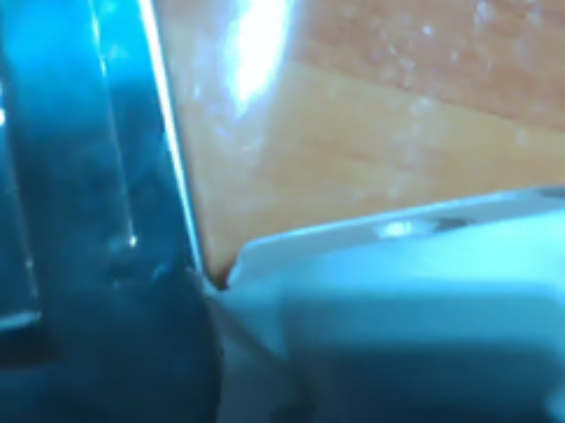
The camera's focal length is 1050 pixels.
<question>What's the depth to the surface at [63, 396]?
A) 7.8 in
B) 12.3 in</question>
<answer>B) 12.3 in</answer>
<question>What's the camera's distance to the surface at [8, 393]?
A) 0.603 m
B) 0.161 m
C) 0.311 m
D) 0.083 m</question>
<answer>C) 0.311 m</answer>
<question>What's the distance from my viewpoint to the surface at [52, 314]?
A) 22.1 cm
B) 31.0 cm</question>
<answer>B) 31.0 cm</answer>
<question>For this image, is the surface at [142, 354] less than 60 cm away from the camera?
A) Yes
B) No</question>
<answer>A) Yes</answer>
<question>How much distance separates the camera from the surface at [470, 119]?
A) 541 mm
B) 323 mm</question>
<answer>B) 323 mm</answer>
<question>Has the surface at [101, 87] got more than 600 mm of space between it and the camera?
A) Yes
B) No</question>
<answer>B) No</answer>
